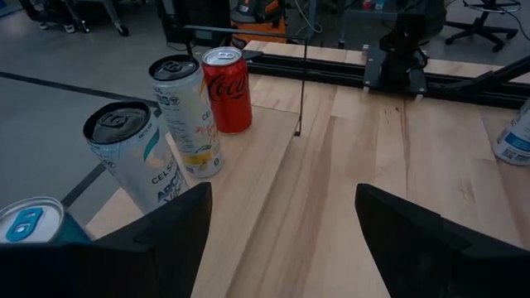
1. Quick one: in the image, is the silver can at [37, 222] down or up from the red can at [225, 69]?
down
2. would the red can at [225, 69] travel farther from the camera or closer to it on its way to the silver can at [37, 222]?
closer
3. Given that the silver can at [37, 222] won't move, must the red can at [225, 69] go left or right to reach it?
left
